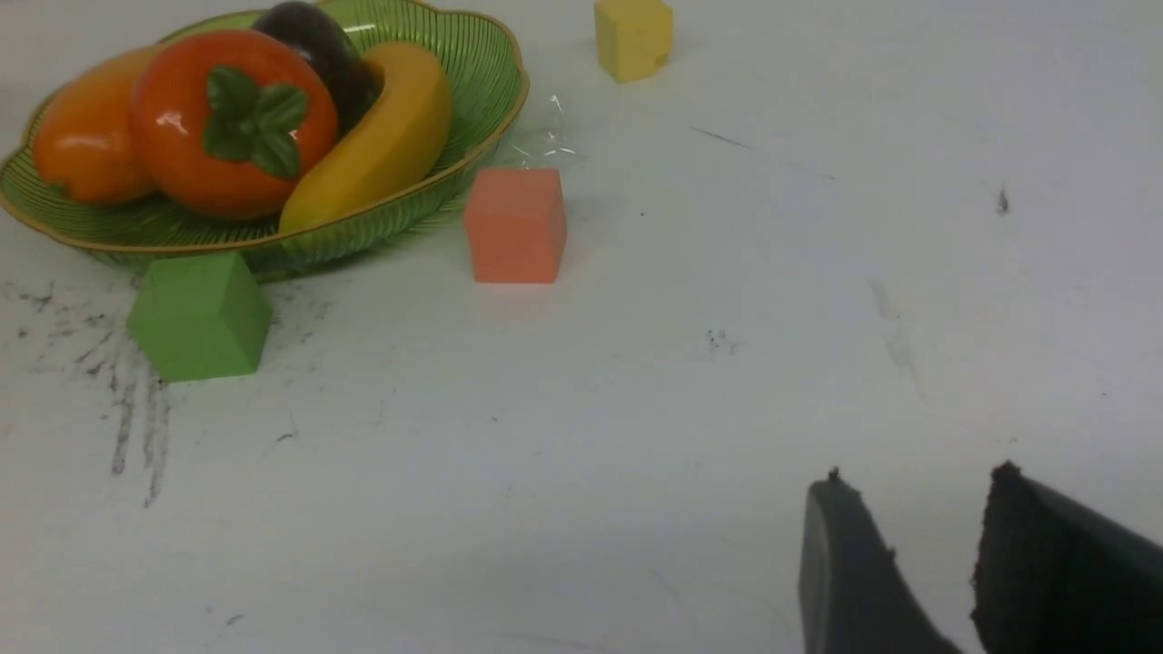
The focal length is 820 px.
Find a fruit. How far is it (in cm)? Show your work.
Location: (232, 107)
Edge pixels: (166, 194), (290, 48)
Size in pixels = sqrt((290 - 166)^2 + (194 - 48)^2) = 192 px
Actual size: about 8.4 cm
Distance = focal length * actual size / size in pixels = 820 * 8.4 / 192 = 35.9 cm
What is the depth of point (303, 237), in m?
0.34
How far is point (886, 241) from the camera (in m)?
0.35
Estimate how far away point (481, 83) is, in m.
0.45
